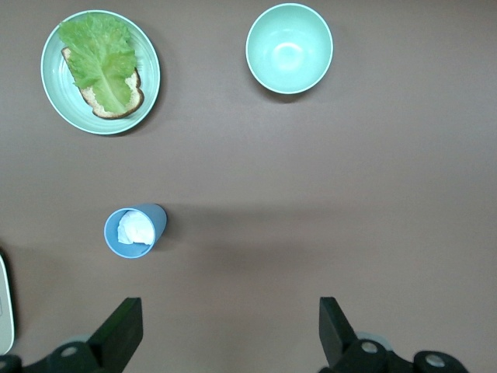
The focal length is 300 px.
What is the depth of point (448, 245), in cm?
56.4
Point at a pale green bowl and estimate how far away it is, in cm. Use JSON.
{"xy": [289, 48], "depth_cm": 51.0}
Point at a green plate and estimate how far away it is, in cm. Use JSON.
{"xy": [64, 96], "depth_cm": 51.8}
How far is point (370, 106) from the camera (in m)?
0.529
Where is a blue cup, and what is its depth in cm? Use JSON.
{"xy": [154, 213], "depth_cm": 49.7}
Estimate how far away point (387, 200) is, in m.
0.553
